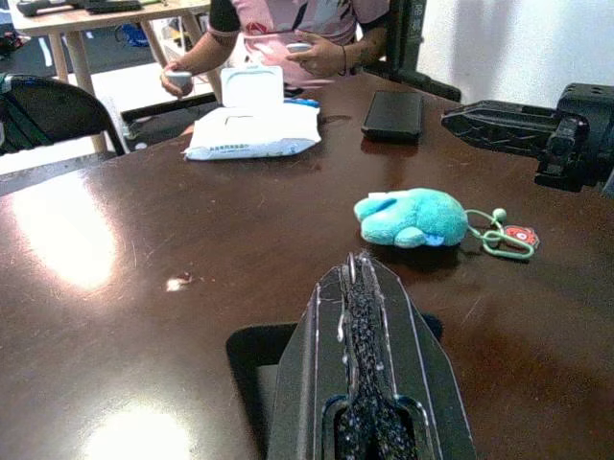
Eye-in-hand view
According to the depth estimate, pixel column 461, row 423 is 6.3 cm from the camera.
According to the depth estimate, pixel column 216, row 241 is 36.5 cm from the camera.
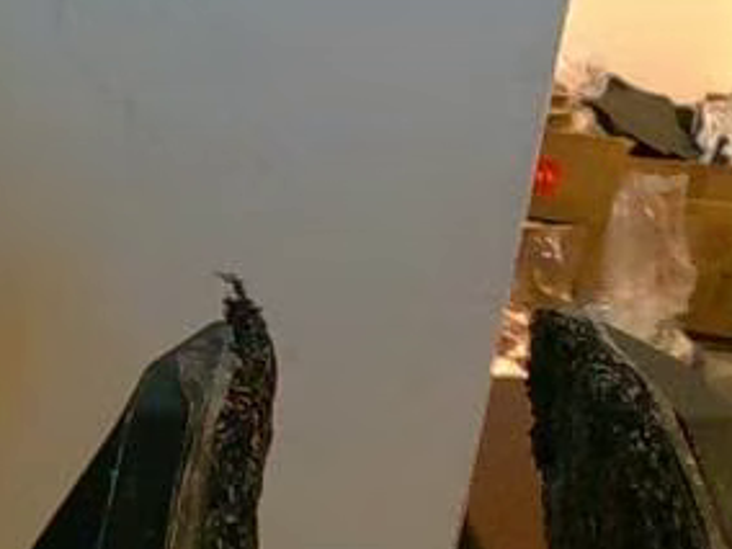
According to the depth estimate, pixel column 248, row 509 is 8.6 cm from the camera.
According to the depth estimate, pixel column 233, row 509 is 8.3 cm from the camera.
